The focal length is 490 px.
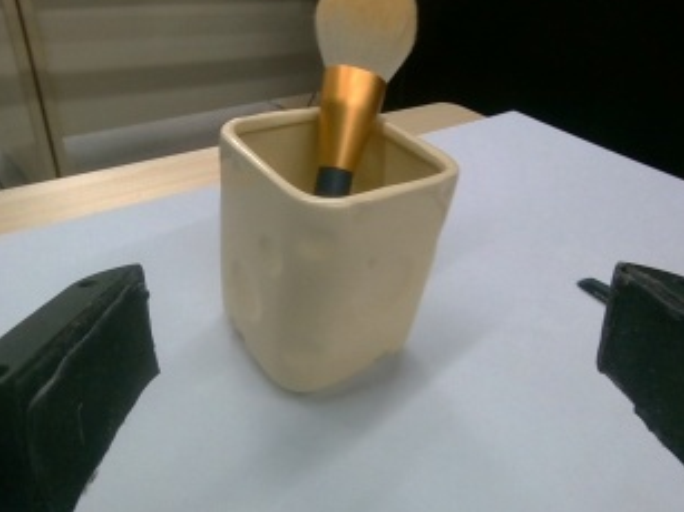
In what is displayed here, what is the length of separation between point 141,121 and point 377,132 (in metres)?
1.368

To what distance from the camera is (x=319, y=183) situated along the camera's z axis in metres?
0.220

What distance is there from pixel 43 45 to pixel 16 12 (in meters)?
0.087

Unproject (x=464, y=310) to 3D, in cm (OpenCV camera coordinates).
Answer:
(7.4, 3.3, 29.6)

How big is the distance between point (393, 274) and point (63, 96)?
1.336 m

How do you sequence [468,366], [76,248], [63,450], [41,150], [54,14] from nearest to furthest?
[63,450] < [468,366] < [76,248] < [54,14] < [41,150]

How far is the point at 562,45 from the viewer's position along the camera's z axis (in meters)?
0.954

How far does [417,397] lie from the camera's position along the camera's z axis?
0.238 meters

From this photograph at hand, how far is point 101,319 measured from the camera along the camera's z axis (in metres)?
0.074

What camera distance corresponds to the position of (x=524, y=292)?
31.8cm

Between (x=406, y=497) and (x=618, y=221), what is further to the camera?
(x=618, y=221)

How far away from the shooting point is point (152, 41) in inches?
51.70

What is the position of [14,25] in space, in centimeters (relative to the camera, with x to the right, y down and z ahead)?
(-75.3, -53.1, 107.4)

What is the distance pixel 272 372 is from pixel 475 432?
9.8cm

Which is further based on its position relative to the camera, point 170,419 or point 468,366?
point 468,366

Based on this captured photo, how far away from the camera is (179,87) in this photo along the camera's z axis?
143.8cm

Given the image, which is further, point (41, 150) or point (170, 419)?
point (41, 150)

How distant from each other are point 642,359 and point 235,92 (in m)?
1.657

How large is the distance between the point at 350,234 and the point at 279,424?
98 millimetres

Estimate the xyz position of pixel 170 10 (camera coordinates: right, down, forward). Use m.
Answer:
(-0.473, -0.678, 1.304)

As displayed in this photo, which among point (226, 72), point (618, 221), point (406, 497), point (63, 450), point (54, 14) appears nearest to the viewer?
point (63, 450)

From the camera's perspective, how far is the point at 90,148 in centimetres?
149.6

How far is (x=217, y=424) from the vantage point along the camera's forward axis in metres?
0.210
